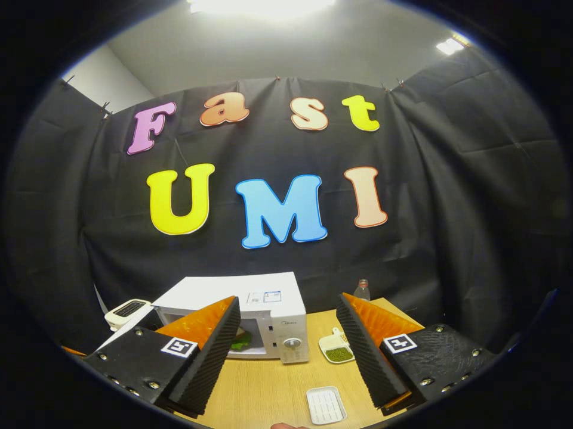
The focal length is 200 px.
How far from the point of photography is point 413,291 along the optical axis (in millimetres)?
700

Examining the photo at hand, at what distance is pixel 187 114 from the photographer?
2.225 feet

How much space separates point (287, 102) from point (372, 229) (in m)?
0.759

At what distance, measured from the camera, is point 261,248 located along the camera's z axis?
0.712 metres

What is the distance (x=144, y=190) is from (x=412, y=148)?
130.1 cm

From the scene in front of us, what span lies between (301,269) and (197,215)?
47.2 centimetres

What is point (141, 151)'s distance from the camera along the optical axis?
0.643 metres

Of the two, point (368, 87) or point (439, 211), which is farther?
point (368, 87)

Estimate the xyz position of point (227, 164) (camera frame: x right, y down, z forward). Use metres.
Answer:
(-0.231, -0.227, 0.704)

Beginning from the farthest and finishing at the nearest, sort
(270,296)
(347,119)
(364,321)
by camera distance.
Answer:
(347,119)
(270,296)
(364,321)

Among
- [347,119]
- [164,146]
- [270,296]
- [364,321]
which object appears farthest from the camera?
[347,119]

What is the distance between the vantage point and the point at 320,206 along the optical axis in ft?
2.461

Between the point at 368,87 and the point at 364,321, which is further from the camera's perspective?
the point at 368,87

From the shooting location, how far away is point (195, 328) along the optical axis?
0.278 ft

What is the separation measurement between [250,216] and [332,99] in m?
0.773

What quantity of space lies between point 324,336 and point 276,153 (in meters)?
0.791

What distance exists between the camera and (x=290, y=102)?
2.452 feet

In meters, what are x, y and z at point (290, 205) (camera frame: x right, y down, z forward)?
(0.015, -0.040, 0.731)

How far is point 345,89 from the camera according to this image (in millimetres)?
794

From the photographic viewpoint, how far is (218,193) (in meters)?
0.697

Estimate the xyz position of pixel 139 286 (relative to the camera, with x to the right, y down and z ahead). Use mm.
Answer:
(-671, 371, 615)

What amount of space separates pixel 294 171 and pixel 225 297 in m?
0.564

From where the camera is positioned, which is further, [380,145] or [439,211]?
[380,145]
